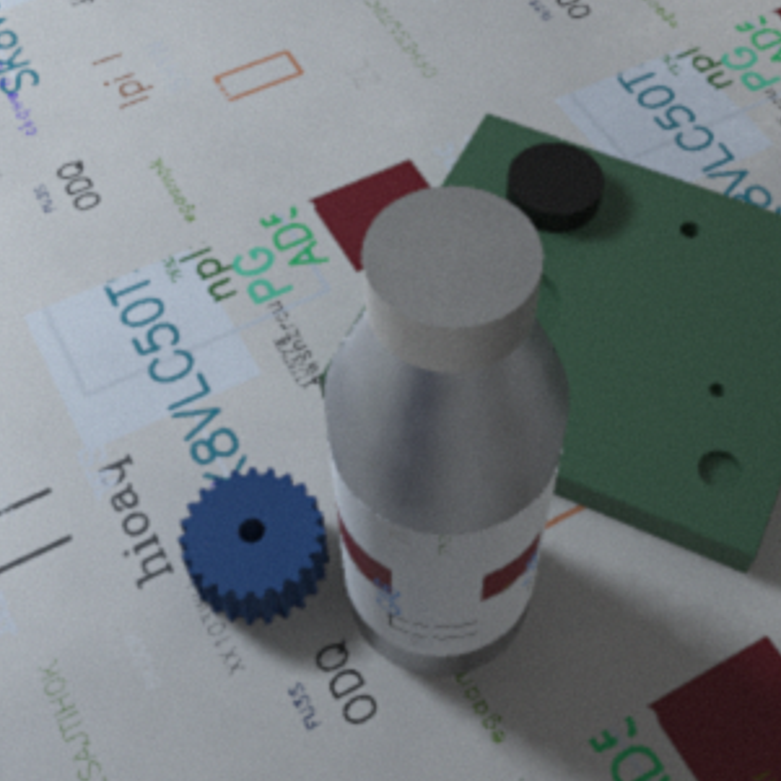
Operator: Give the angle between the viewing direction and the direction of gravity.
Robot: 32 deg
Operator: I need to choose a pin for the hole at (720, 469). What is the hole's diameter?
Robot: 0.012 m
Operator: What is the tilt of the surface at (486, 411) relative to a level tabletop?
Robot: 68 deg
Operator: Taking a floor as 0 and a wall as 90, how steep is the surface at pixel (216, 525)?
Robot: 0 deg
